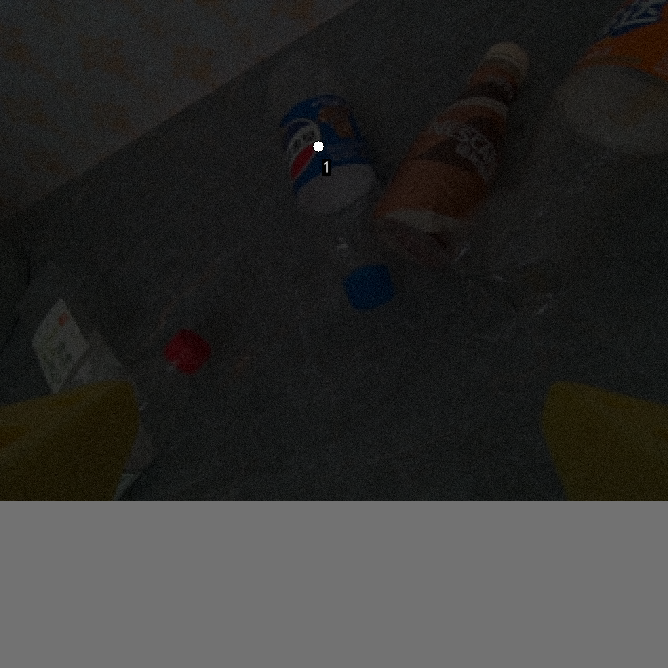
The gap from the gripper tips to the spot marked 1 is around 0.231 meters.
